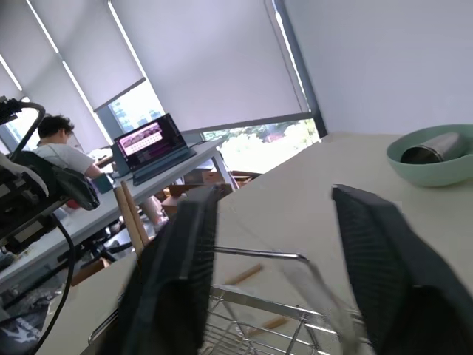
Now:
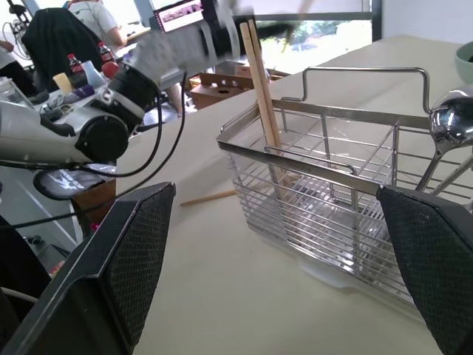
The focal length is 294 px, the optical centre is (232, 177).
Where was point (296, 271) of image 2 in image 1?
out of view
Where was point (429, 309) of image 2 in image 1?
on the gripper
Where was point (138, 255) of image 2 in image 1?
on the gripper
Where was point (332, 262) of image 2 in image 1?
out of view
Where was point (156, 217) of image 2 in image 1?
on the gripper
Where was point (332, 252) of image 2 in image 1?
out of view
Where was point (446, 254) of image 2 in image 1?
on the gripper
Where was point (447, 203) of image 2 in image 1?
on the gripper
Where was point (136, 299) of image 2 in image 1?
on the gripper
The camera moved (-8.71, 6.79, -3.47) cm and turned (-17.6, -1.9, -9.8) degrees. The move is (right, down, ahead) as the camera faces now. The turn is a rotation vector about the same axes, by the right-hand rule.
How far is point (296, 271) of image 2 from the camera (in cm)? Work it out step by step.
Same point in image 1: out of view, so can't triangulate
Depth ≈ 30.4 cm
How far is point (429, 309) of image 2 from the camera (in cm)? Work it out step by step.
Same point in image 1: it moves with the camera, so can't triangulate
Depth ≈ 7.3 cm
